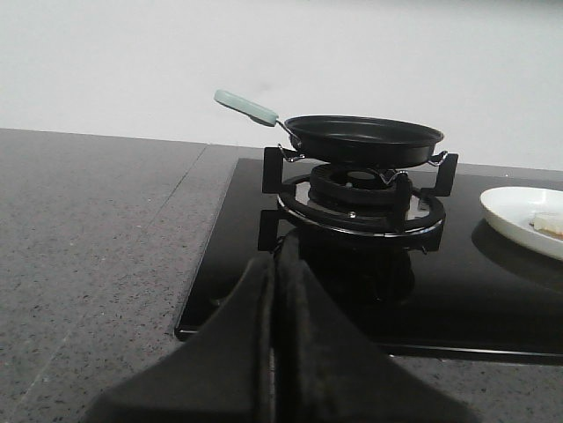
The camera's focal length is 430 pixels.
viewer distance to the spot at pixel (298, 284) (cm):
10.4
viewer distance to the spot at pixel (45, 57) (cm):
69.0
viewer distance to the spot at pixel (223, 319) (cm):
8.5
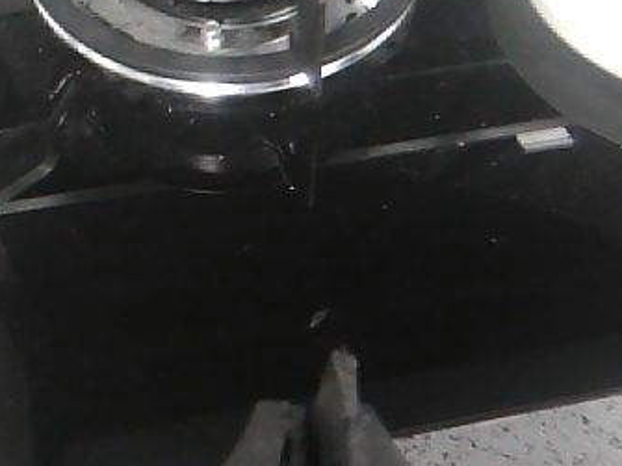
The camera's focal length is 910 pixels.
viewer distance to the spot at pixel (69, 270) (cm):
32.7
viewer distance to the spot at pixel (583, 82) (cm):
38.7
viewer distance to the spot at pixel (522, 207) (cm):
34.9
